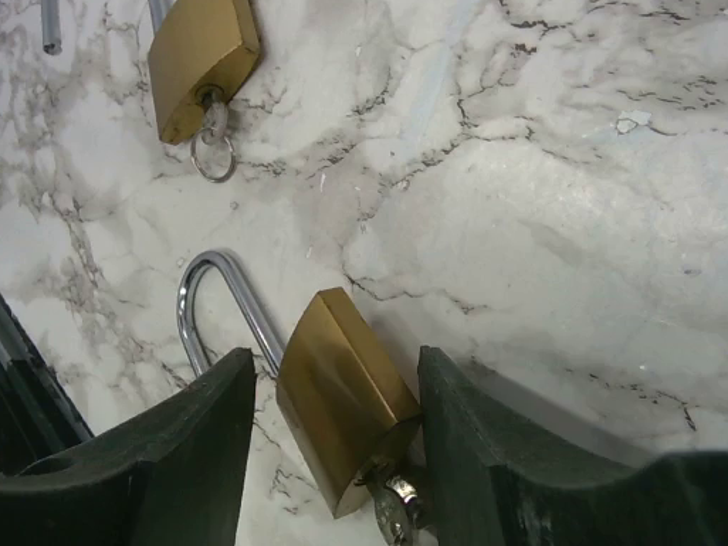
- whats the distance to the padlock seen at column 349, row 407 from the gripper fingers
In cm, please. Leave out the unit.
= 1.3
